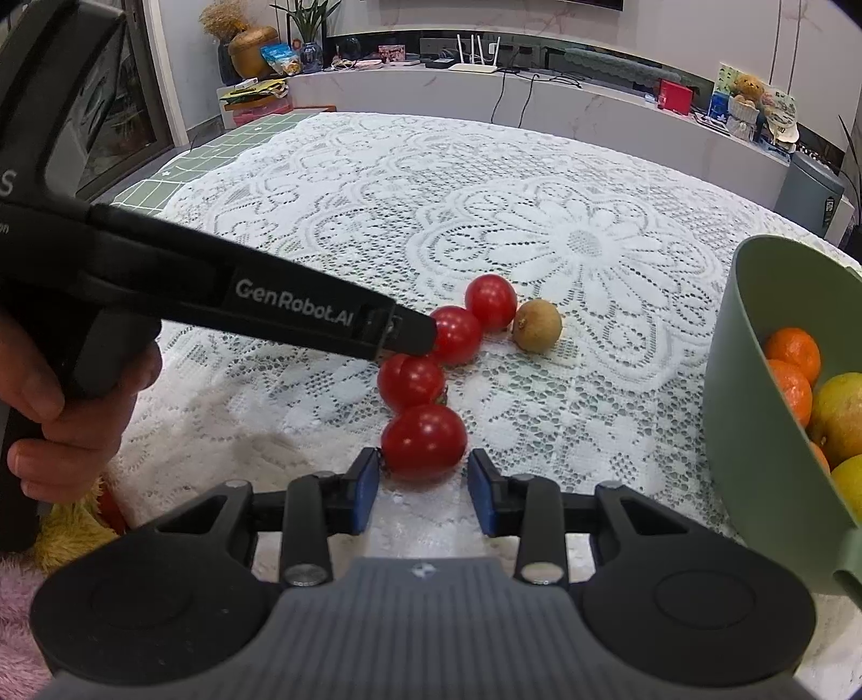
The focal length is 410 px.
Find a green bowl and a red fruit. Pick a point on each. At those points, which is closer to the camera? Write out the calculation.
Green bowl: at (764, 460), depth ≈ 9.7 cm
Red fruit: at (492, 300), depth ≈ 20.5 cm
Comparison: 9.7 < 20.5
Closer: green bowl
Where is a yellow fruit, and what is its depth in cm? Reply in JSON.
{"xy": [537, 327], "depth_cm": 19.7}
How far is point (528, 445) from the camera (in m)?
0.176
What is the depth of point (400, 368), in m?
0.177
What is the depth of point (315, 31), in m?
1.565
